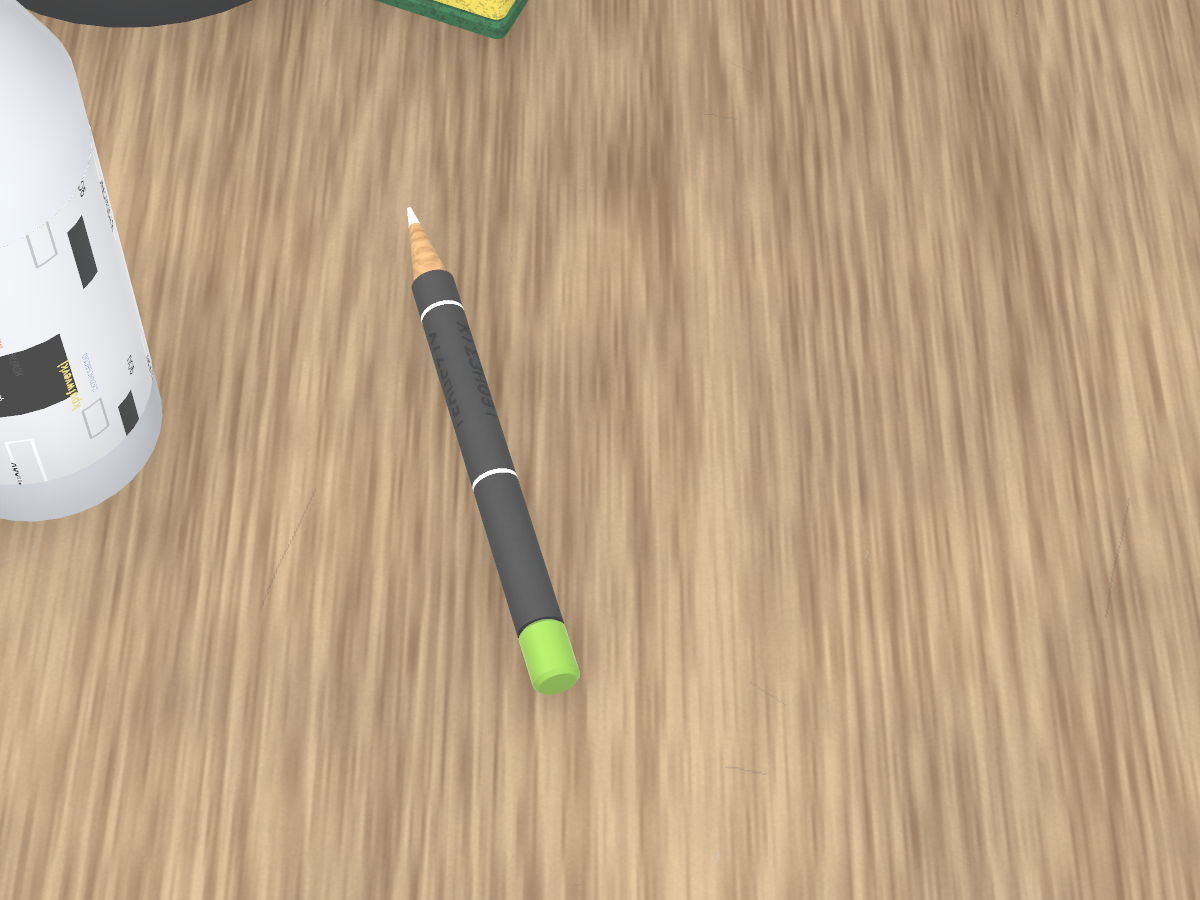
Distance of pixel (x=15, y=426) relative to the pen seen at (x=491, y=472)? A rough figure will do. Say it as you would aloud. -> one hundred two millimetres
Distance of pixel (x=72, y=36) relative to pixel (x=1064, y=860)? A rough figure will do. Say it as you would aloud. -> three hundred twenty-five millimetres
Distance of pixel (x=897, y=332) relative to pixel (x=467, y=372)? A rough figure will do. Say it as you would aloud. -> one hundred four millimetres
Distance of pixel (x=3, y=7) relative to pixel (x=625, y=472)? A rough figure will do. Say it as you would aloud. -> one hundred seventy-two millimetres
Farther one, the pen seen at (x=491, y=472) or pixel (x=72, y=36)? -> pixel (x=72, y=36)
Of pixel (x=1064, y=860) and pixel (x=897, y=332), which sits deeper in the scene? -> pixel (x=897, y=332)
